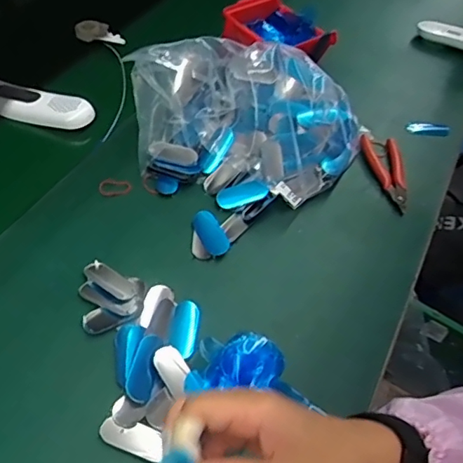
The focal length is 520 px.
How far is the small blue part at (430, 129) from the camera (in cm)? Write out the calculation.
Endpoints: (405, 127), (449, 130)
True span: about 6.4 cm
Span in the image = sqrt((449 - 405)^2 + (130 - 127)^2) = 44 px
Distance from the camera = focal length * true span / span in the image = 520 * 6.4 / 44 = 75.6 cm
